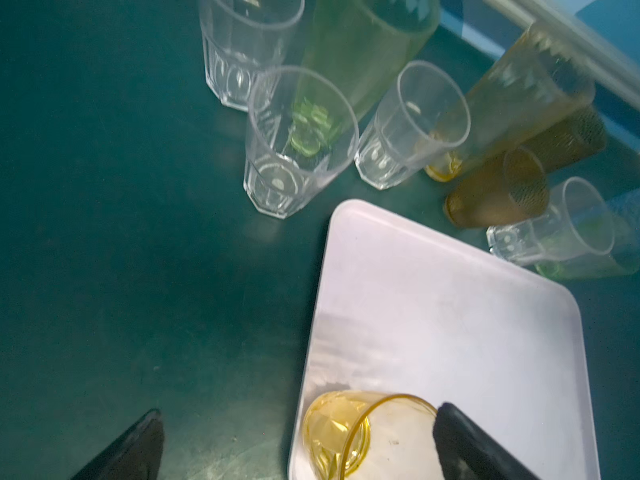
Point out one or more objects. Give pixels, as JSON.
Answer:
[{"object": "short amber glass", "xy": [352, 432]}]

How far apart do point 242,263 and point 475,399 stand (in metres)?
0.281

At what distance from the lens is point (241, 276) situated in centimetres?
22.9

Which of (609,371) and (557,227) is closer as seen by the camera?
(557,227)

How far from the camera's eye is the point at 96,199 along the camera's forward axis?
0.654ft

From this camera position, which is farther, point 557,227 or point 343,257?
point 557,227

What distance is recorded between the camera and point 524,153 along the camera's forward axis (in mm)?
302

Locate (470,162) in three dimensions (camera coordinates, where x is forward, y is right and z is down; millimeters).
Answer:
(321, 167, -81)

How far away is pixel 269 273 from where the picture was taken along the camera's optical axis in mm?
239

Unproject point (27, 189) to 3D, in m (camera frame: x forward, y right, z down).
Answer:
(0.183, -0.217, -0.035)

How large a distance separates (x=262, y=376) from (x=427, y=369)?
0.171 m

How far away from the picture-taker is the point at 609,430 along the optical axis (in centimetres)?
37.0

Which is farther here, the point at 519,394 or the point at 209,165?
the point at 519,394

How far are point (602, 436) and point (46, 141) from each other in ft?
2.205

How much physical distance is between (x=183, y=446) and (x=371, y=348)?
174mm

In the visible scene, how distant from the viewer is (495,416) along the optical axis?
0.983 feet

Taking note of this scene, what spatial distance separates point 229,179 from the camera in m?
0.247

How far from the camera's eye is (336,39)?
0.608ft
